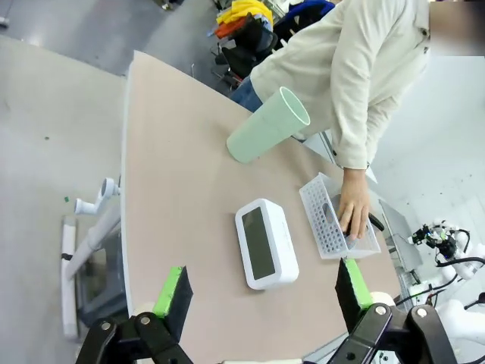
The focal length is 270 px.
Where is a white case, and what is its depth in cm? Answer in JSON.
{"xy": [286, 271], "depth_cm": 37.9}
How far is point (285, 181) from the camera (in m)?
0.673
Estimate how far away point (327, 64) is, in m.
0.681
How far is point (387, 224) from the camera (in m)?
1.774
